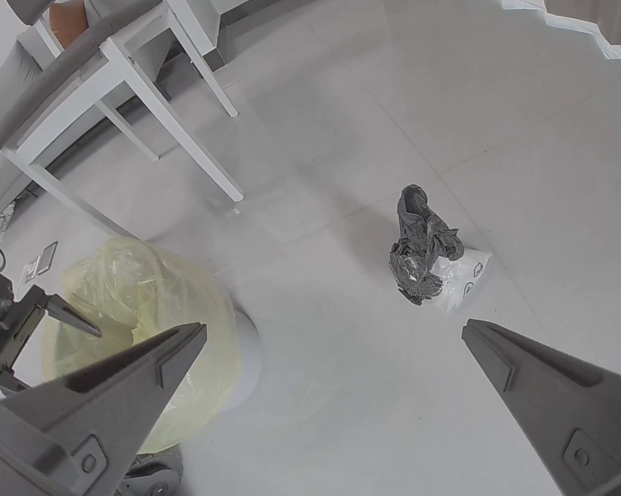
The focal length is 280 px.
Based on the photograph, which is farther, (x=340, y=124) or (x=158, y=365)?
(x=340, y=124)

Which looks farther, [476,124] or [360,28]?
[360,28]

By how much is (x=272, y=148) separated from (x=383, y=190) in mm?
342

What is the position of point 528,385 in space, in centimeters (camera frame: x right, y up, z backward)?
(5.8, -4.1, -6.1)

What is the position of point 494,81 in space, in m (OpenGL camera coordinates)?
(0.467, 0.401, -0.527)

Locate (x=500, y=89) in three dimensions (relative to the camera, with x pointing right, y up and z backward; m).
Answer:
(0.467, 0.370, -0.512)

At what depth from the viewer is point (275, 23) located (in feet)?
3.897

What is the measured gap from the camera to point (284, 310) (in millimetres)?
507

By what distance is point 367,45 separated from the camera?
30.68 inches

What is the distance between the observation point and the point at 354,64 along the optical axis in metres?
0.752

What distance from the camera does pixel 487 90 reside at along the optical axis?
52.5 centimetres

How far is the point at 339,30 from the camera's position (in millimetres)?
903

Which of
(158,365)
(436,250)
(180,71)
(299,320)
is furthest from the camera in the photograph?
(180,71)

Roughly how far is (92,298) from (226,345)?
218mm

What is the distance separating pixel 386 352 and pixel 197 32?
1.404 metres

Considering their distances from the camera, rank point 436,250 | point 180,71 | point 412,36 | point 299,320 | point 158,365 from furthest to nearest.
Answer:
point 180,71
point 412,36
point 299,320
point 436,250
point 158,365

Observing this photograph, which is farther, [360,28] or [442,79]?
[360,28]

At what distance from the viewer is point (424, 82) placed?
61.0cm

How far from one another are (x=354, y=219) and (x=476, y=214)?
0.225 m

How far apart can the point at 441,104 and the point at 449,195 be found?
0.265 m

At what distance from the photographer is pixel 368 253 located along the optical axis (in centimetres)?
48.9

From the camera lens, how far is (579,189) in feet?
1.200

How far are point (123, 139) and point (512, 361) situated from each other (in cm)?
157.7
